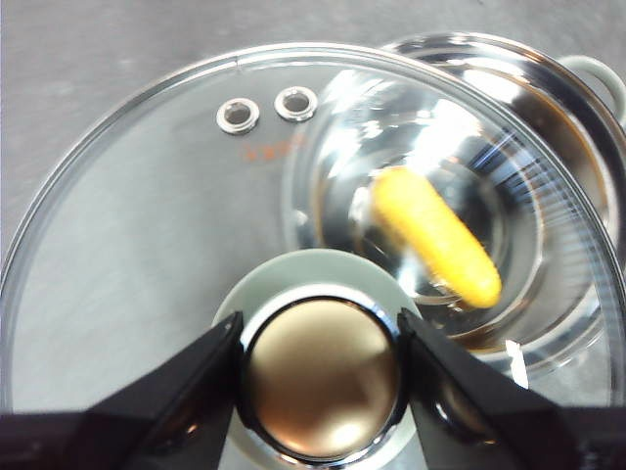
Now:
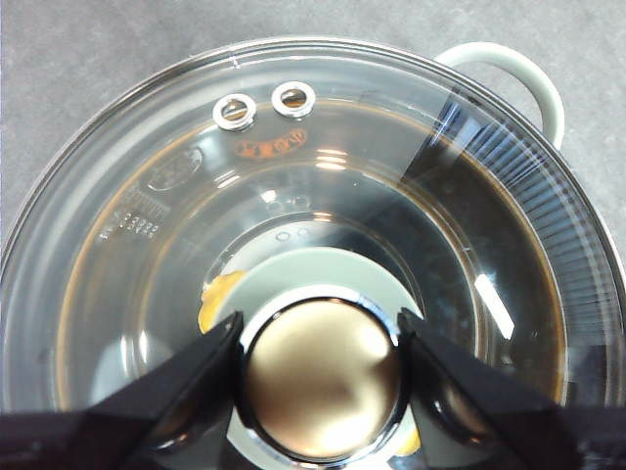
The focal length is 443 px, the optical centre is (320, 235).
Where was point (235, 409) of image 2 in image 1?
moved
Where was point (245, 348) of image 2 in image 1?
moved
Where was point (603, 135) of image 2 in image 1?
out of view
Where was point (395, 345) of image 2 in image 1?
moved
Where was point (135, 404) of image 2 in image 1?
on the gripper
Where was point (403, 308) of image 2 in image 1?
on the gripper
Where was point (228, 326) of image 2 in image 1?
on the gripper
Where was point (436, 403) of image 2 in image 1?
on the gripper
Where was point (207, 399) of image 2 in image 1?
on the gripper
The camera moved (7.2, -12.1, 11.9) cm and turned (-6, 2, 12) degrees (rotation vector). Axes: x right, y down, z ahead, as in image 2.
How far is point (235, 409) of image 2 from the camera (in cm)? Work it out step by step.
Same point in image 1: it moved, so can't triangulate
Estimated depth ≈ 11.5 cm
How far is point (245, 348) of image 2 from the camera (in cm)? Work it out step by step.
Same point in image 1: it moved, so can't triangulate
Estimated depth ≈ 10.8 cm
